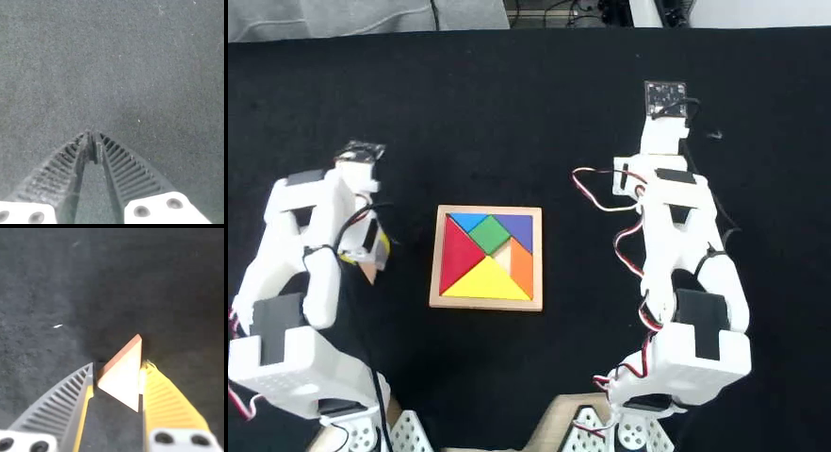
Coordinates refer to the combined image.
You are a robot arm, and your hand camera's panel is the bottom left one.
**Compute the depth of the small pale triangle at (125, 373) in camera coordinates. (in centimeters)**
11.4

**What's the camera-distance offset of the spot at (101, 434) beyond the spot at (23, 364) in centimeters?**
3.4

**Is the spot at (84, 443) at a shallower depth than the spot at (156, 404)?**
nope

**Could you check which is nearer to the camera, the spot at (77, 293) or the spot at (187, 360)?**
spot at (77, 293)

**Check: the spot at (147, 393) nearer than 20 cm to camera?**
yep

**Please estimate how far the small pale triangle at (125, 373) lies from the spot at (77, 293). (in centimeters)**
4.9

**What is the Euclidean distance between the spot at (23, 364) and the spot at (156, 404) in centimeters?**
7.2

